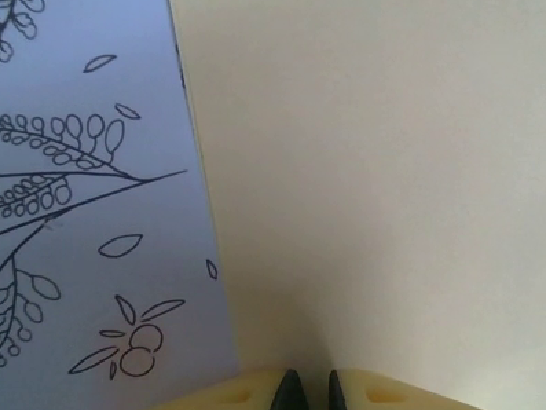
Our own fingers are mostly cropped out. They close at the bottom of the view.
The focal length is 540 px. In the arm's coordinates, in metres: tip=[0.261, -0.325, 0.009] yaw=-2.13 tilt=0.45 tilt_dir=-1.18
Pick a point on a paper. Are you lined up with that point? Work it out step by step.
Paper: pixel (37, 289)
Going straight down, the gripper lands at: (308, 390)
Error right in the picture ≈ -0.042 m
Error up in the picture ≈ 0.022 m
Picture right, in the arm's axes = (cos(yaw), sin(yaw)) = (cos(-2.13), sin(-2.13)) = (-0.531, -0.848)
Picture up, in the arm's axes = (-sin(yaw), cos(yaw)) = (0.848, -0.531)
Move = error right × picture right + error up × picture up = -0.042 × (-0.531, -0.848) + 0.022 × (0.848, -0.531) = (0.041, 0.024) m
New position = tip + move = (0.261, -0.325) + (0.041, 0.024) = (0.302, -0.301) m
Length of the move = √(0.041² + 0.024²) = 0.048 m
Lined up (within 0.02 m)? 0.048 ≥ 0.02, so no
